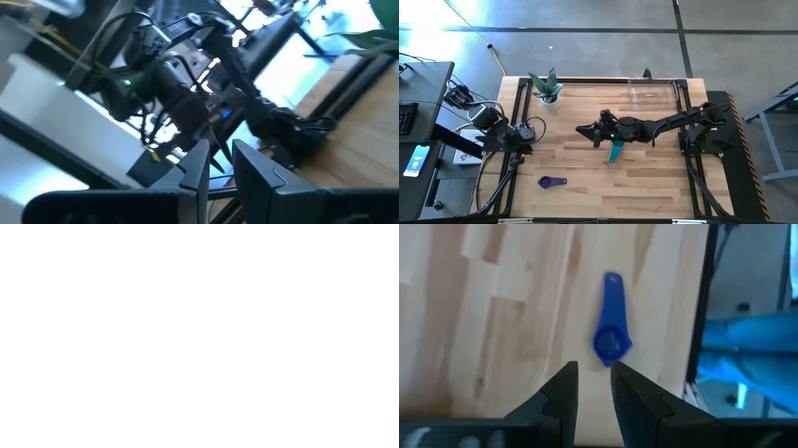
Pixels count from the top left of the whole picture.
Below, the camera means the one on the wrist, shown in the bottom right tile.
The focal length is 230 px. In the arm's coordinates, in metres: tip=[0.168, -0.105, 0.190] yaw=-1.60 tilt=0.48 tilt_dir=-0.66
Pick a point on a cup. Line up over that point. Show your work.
Cup: pixel (611, 337)
Where the gripper would land: (538, 352)
Gap right in the picture ≈ 0.099 m
Gap up in the picture ≈ 0.020 m
Picture right, in the arm's axes = (cos(yaw), sin(yaw)) = (cos(-1.60), sin(-1.60)) = (-0.029, -1.000)
Picture up, in the arm's axes = (-sin(yaw), cos(yaw)) = (1.000, -0.029)
Move = gap right × picture right + gap up × picture up = 0.099 × (-0.029, -1.000) + 0.020 × (1.000, -0.029) = (0.017, -0.100) m
Target = tip + move = (0.168, -0.105) + (0.017, -0.100) = (0.185, -0.205) m
Distance to move = √(0.017² + (-0.100)²) = 0.101 m
Lined up before moving (within 0.02 m)? 0.101 ≥ 0.02, so no
